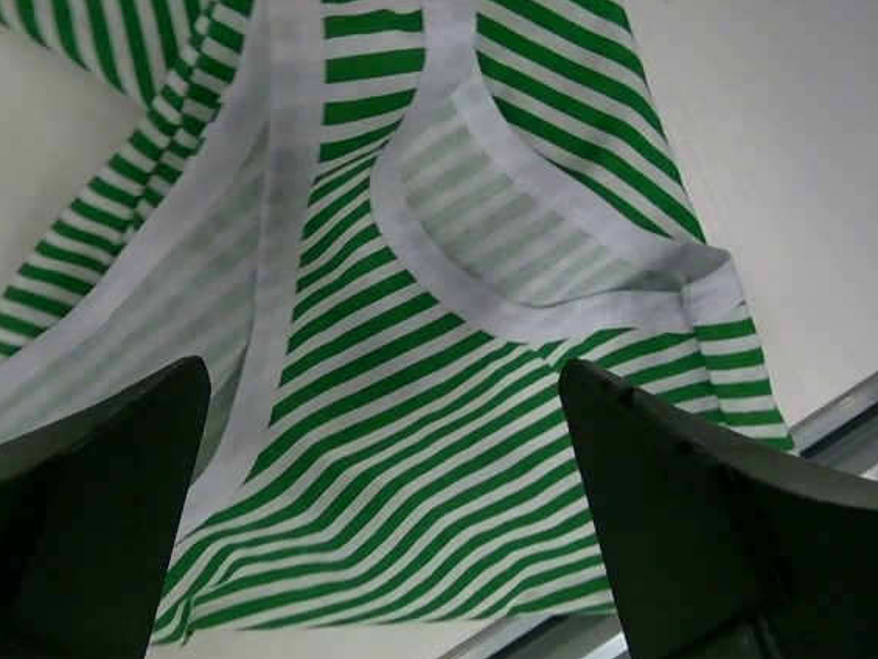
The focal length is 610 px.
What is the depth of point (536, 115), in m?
0.189
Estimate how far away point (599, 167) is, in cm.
19.0
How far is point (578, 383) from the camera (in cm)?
14.6
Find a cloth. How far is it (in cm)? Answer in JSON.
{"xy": [428, 209], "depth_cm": 19.1}
